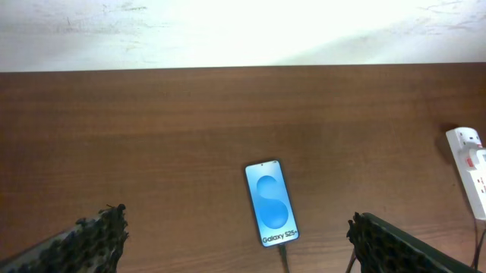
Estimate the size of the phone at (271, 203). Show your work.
Actual size ≈ 15.6 cm
Edge pixels: (262, 163), (281, 242)
Size in the image = √((281 − 262)² + (242 − 163)²) = 81 px
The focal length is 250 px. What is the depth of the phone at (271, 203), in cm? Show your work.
Depth = focal length × actual size / size in the image = 250 × 15.6 / 81 = 48.1 cm
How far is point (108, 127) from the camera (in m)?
0.497
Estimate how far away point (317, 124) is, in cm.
56.0
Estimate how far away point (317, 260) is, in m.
0.470
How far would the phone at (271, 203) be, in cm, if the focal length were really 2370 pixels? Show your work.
Depth = focal length × actual size / size in the image = 2370 × 15.6 / 81 = 456.4 cm
